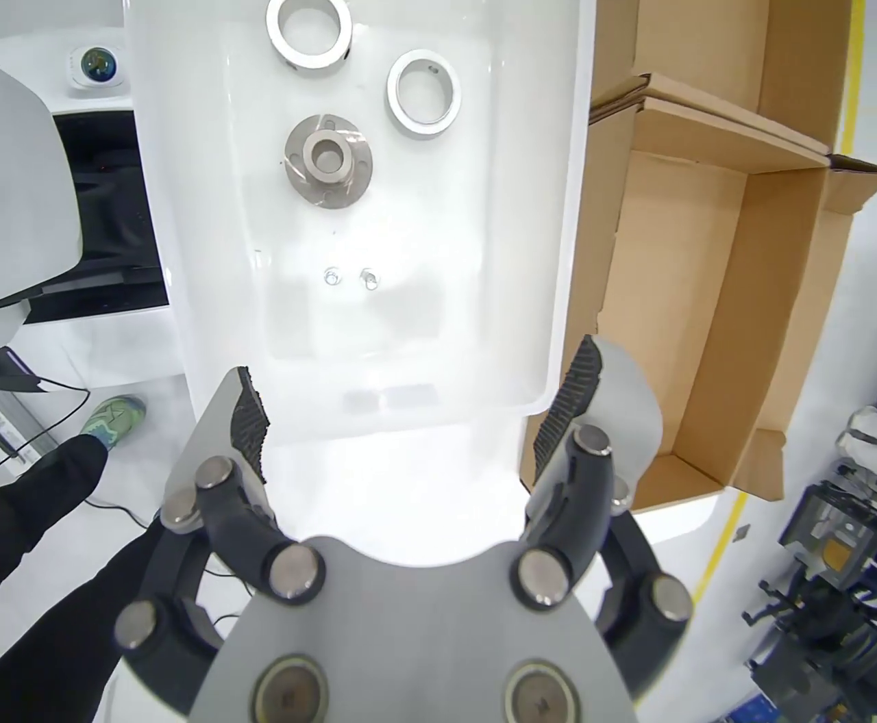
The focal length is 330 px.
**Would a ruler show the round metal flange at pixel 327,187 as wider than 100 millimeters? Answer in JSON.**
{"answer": false}

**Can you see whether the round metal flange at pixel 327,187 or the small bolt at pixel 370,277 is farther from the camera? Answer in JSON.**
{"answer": "small bolt"}

